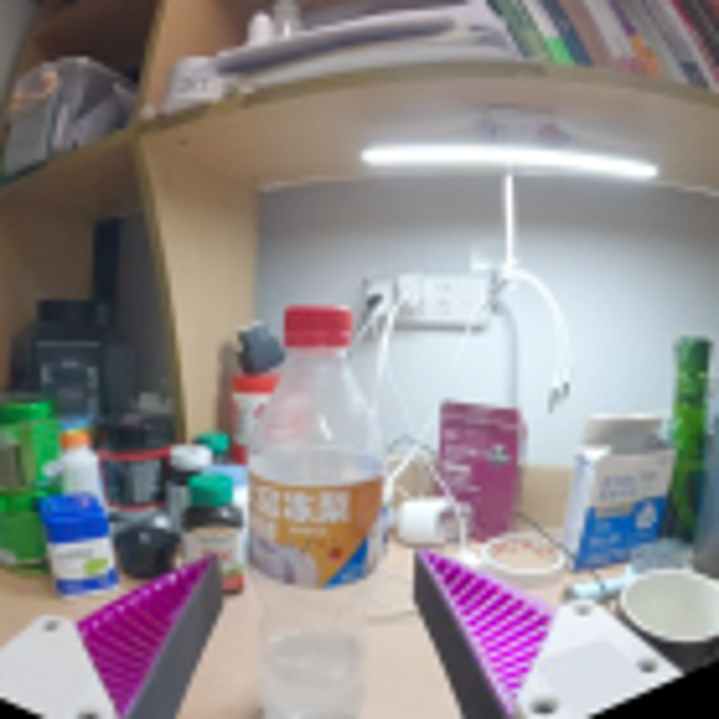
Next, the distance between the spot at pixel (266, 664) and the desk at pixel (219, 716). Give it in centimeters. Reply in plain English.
8.1 cm or so.
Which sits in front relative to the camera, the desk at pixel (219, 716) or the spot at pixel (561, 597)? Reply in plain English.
The desk at pixel (219, 716) is nearer the lens.
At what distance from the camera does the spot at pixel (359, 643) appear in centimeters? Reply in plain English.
19.3 cm or so.
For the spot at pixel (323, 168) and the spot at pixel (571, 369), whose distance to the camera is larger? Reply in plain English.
The spot at pixel (571, 369) is more distant.
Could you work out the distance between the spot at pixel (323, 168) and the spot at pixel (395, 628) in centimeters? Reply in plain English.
It's about 53.8 cm.
